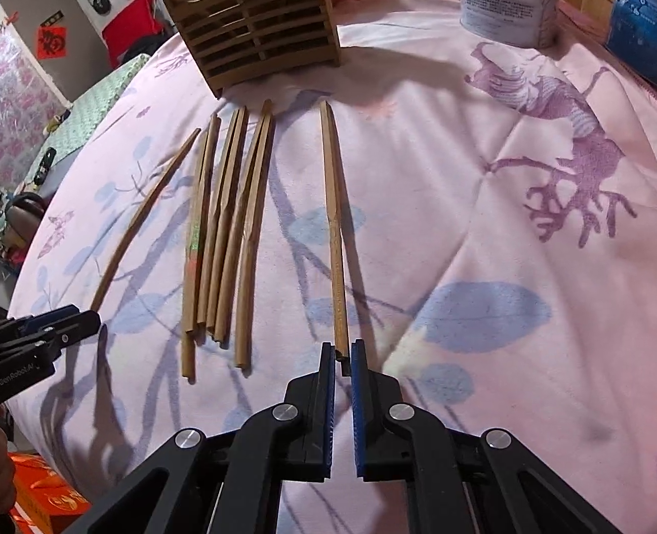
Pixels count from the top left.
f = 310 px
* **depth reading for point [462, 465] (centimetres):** 6
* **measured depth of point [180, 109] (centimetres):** 30
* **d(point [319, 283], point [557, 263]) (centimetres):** 13
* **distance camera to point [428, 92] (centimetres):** 21
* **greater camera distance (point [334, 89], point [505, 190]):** point [334, 89]
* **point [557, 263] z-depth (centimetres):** 13
